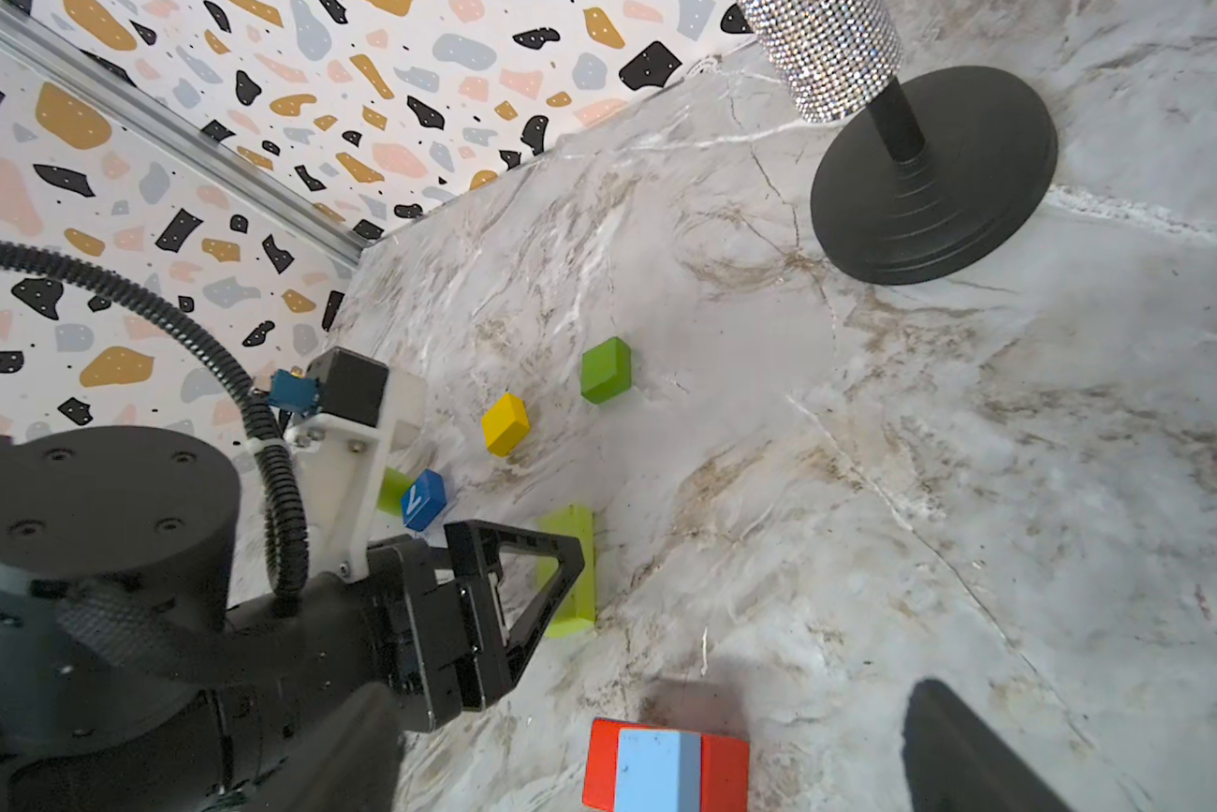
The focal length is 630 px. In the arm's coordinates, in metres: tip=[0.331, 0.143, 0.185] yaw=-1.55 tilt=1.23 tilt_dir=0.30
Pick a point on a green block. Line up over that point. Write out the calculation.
Green block: at (606, 374)
Spot straight below the gripper: (970, 804)
Error right in the picture ≈ -0.143 m
Error up in the picture ≈ 0.213 m
Picture right, in the arm's axes = (cos(yaw), sin(yaw)) = (cos(-1.55), sin(-1.55)) = (0.021, -1.000)
Picture up, in the arm's axes = (-sin(yaw), cos(yaw)) = (1.000, 0.021)
Move = error right * picture right + error up * picture up = -0.143 * (0.021, -1.000) + 0.213 * (1.000, 0.021) = (0.210, 0.147) m
New position = tip + move = (0.331, 0.143) + (0.210, 0.147) = (0.541, 0.290) m
Distance to move = sqrt(0.210^2 + 0.147^2) = 0.256 m
Lined up already (within 0.02 m)? 0.256 >= 0.02, so no
